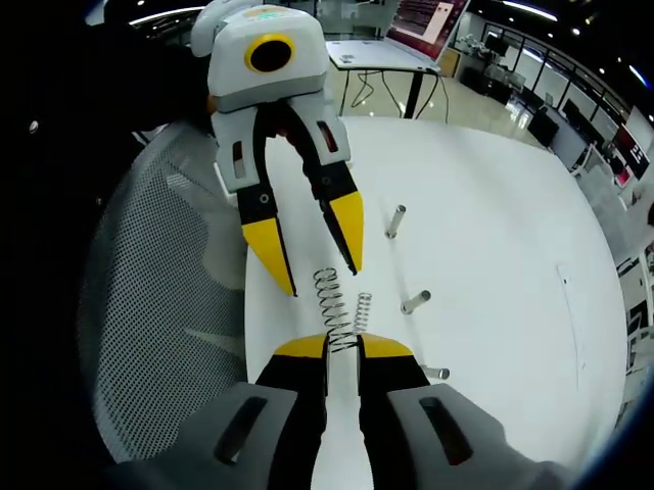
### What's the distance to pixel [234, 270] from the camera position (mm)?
About 274 mm

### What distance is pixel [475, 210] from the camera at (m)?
About 0.326 m

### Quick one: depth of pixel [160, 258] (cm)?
About 17.4 cm

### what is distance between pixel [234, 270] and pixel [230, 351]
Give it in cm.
About 11.2 cm

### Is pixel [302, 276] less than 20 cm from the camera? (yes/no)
No

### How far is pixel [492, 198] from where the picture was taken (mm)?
About 347 mm

